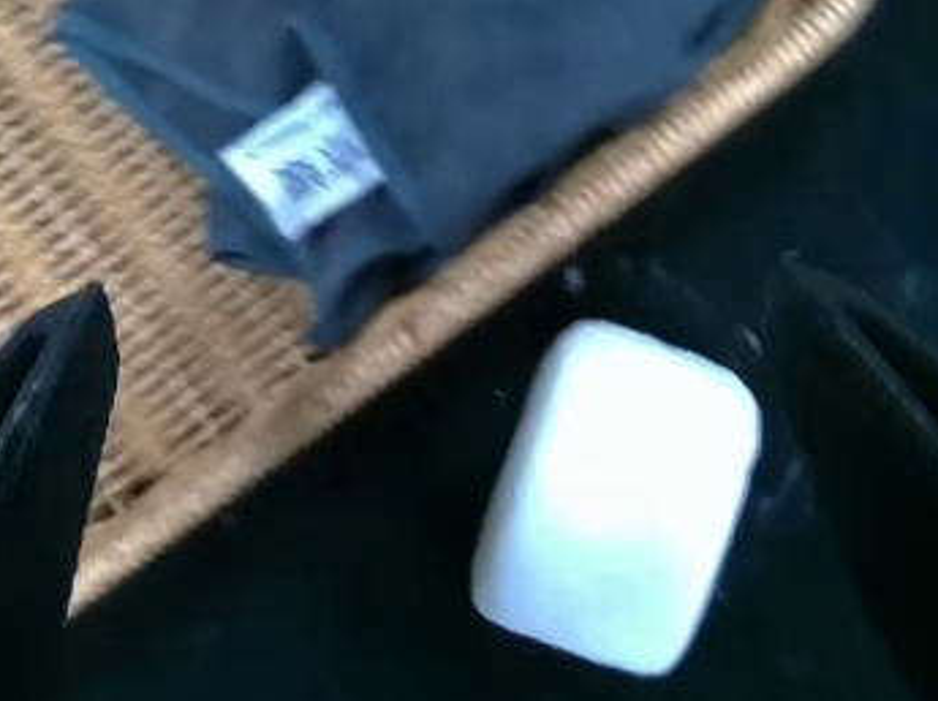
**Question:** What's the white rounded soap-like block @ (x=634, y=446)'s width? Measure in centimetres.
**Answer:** roughly 6.3 centimetres

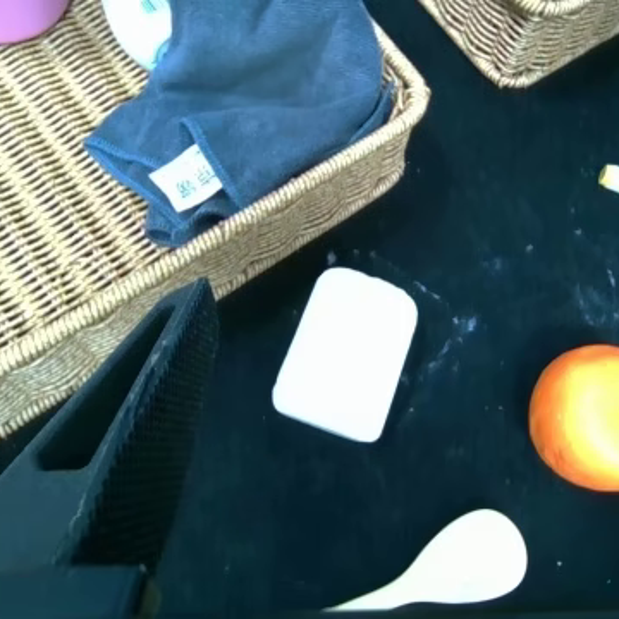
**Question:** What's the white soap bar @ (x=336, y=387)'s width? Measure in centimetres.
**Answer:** roughly 5.8 centimetres

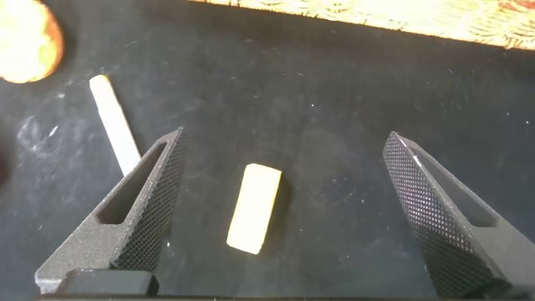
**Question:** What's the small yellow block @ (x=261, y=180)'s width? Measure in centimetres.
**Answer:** roughly 2.7 centimetres

